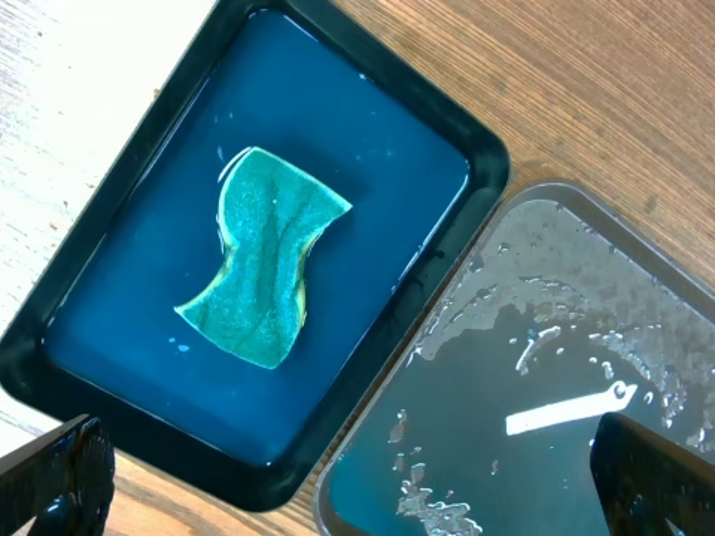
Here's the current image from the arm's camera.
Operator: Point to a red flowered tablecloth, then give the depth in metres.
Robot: I can't tell, because I don't see any red flowered tablecloth.
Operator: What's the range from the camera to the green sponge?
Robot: Roughly 0.27 meters.
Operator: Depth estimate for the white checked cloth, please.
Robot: This image doesn't seem to have a white checked cloth in it.
